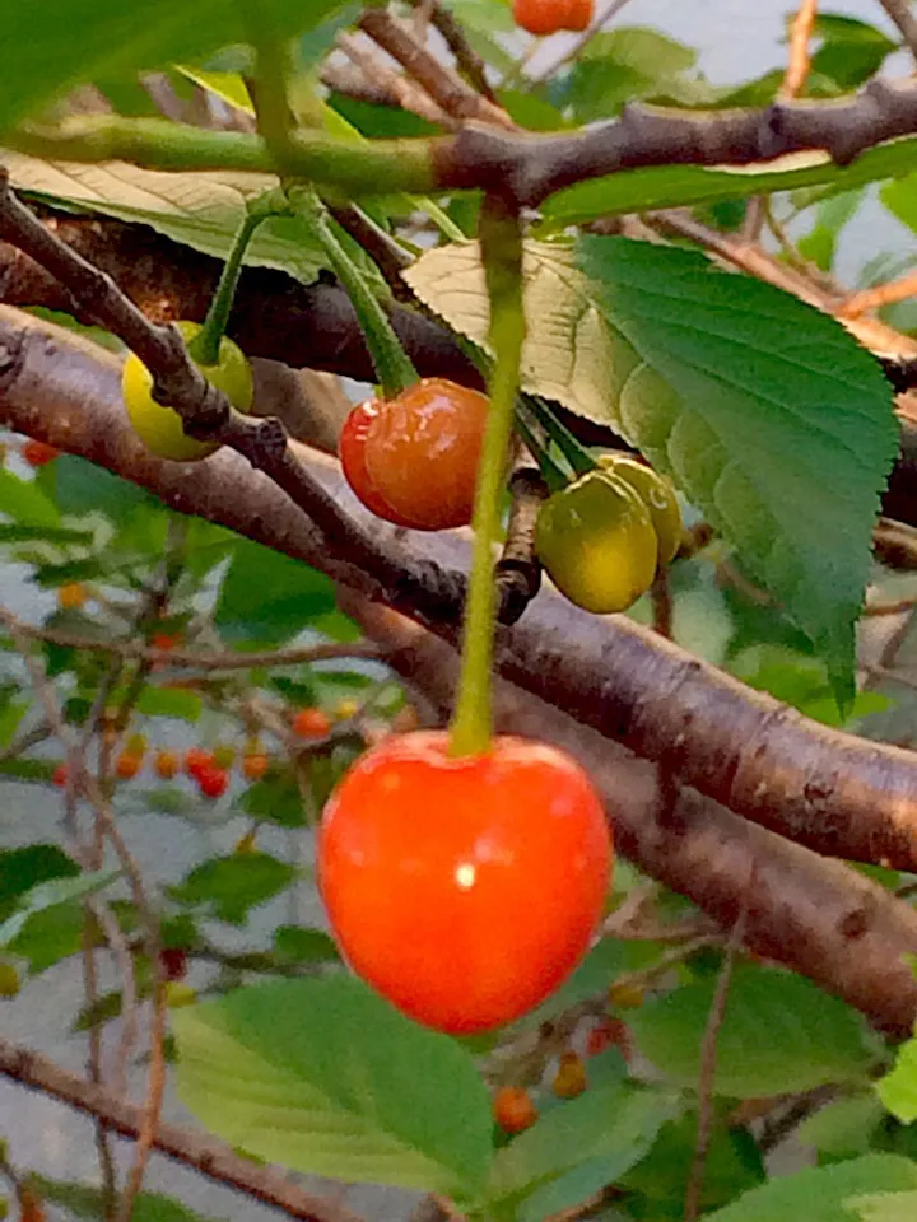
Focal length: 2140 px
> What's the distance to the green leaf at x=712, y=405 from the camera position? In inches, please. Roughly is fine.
~6 in.
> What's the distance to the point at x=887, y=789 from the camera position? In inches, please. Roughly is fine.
~10 in.
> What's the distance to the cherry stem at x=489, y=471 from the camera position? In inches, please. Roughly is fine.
~6 in.
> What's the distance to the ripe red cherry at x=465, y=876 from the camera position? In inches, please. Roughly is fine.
~6 in.
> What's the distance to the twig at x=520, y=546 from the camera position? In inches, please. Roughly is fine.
~7 in.
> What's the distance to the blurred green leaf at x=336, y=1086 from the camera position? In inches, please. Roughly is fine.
~12 in.
